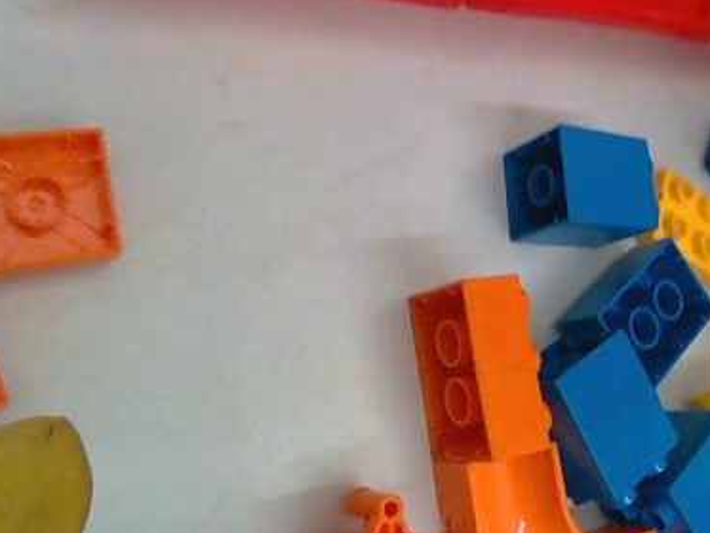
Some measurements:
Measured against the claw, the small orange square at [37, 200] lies left.
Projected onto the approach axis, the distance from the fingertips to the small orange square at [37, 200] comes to 84 millimeters.
